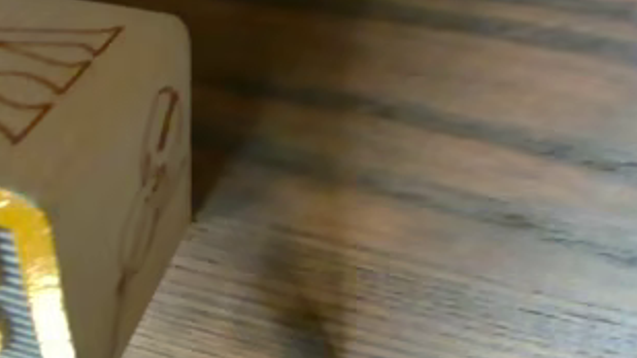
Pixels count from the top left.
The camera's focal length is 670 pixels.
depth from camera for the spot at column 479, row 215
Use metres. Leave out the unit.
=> 0.078
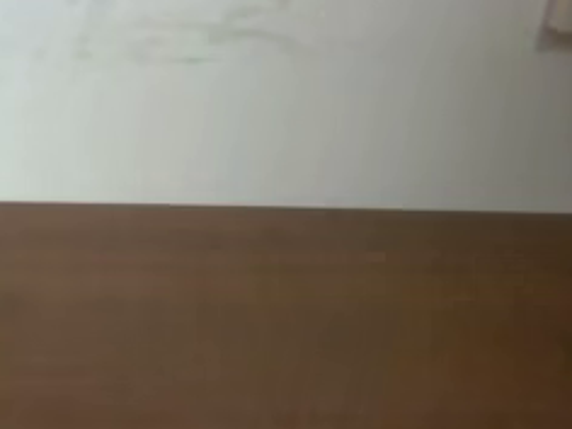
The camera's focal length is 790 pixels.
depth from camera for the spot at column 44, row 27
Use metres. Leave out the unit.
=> 0.559
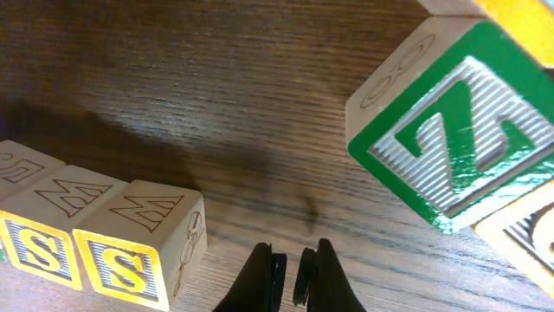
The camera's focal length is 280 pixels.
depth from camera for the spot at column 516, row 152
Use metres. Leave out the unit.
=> 0.049
